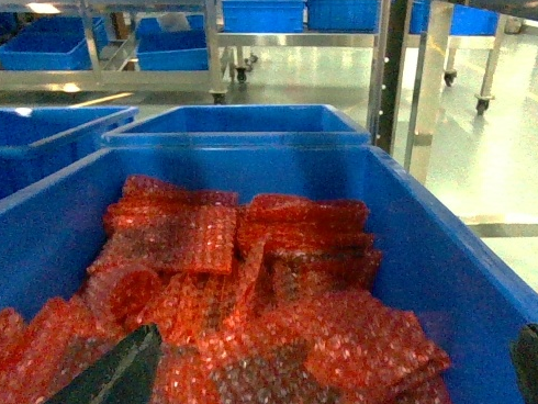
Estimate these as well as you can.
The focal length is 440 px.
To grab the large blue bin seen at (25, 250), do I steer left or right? left
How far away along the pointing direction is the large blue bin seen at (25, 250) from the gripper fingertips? 21.6 cm more.
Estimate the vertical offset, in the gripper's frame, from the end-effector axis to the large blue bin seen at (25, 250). Go 11.3 cm down.
